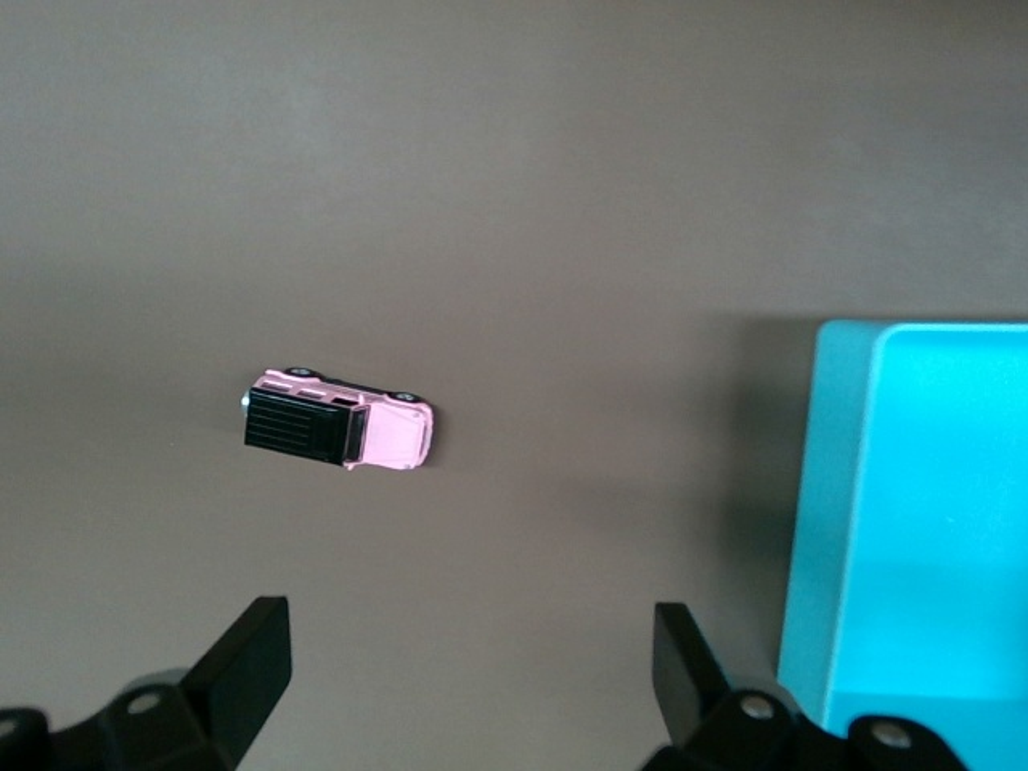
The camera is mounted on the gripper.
If the robot was trying to centre the turquoise bin at (908, 579), did its aim overshoot to the left?

yes

Would a small pan to the right move the toy car closer to the edge of the picture?

yes

